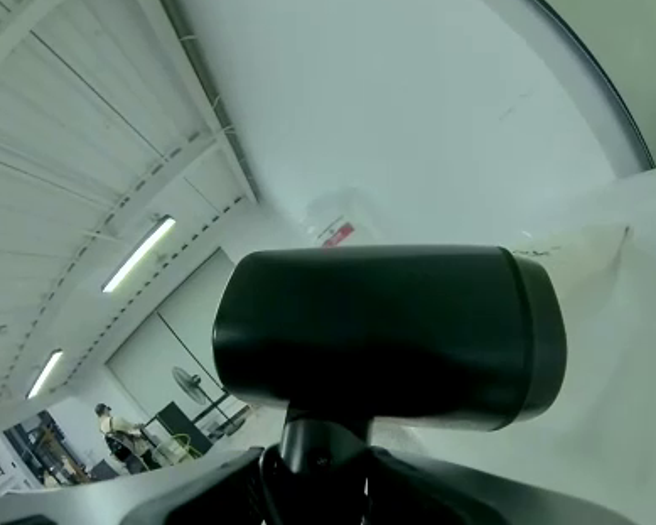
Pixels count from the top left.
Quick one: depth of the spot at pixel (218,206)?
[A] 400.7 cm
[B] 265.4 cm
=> A
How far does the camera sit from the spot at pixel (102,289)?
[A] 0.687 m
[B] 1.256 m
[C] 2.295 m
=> C
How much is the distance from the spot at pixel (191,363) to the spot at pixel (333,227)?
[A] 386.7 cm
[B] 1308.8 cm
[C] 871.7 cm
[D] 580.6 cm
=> A
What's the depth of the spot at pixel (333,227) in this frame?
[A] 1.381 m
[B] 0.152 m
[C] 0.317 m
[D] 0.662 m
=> A
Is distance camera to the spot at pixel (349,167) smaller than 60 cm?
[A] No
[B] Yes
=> A
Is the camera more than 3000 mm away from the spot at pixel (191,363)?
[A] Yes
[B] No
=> A
